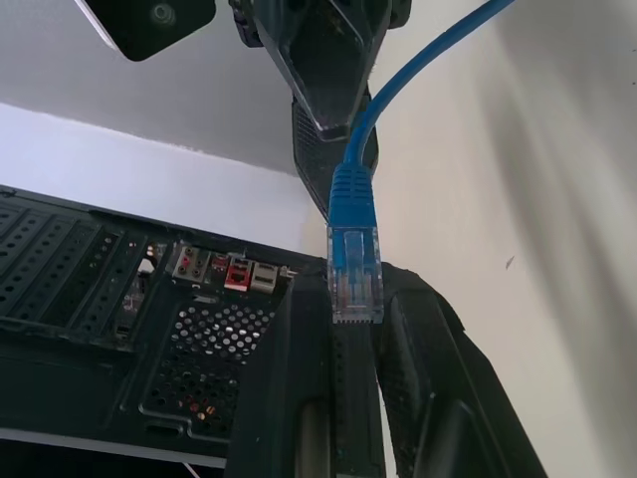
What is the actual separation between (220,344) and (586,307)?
23.7 cm

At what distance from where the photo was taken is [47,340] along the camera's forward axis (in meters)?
0.262

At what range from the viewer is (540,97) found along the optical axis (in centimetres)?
18.4

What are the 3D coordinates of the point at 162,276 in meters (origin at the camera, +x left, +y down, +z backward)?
(0.128, 0.029, -0.323)

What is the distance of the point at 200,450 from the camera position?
9.45 inches

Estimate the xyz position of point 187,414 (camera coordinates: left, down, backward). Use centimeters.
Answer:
(8.5, 11.3, -25.4)

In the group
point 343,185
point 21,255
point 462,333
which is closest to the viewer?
point 462,333

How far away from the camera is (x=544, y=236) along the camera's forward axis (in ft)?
0.545

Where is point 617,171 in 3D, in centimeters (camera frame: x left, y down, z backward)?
(-10.6, -2.5, -13.7)

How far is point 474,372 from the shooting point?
0.208 feet

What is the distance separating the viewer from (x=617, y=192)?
5.36 inches

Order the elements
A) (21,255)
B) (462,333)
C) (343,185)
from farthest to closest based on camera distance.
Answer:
(21,255) > (343,185) > (462,333)

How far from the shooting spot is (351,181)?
0.091m

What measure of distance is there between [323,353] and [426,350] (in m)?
0.017

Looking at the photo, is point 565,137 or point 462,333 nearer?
point 462,333

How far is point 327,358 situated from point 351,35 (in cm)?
6.8

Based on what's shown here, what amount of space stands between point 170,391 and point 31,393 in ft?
0.267

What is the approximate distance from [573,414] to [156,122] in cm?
91.3

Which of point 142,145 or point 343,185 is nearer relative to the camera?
point 343,185

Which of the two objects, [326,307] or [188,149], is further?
[188,149]

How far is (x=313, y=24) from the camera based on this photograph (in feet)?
0.281

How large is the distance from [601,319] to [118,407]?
263 mm

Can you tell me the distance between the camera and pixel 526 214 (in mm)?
180
